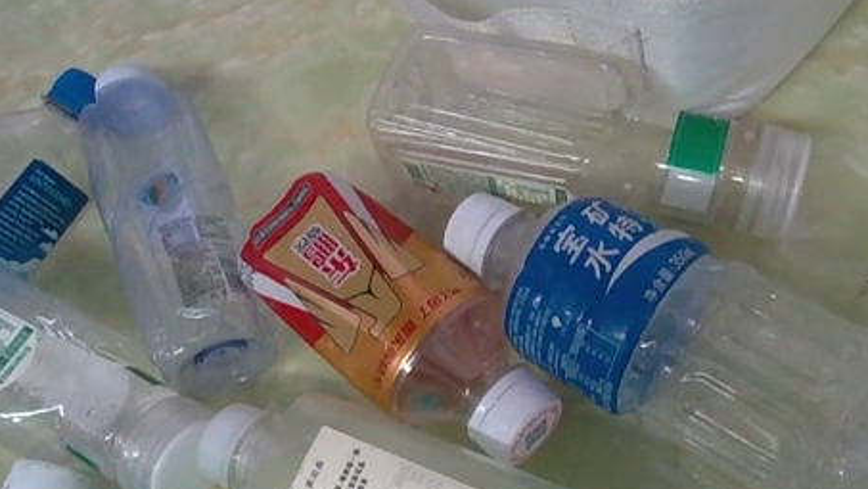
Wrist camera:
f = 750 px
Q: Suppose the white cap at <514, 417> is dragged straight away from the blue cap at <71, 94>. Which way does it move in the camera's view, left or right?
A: Right
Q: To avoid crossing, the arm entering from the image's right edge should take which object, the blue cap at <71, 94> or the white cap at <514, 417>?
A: The white cap
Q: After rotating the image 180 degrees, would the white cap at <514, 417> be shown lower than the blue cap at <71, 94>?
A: No
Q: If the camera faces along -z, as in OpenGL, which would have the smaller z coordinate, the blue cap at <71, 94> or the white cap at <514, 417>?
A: The blue cap
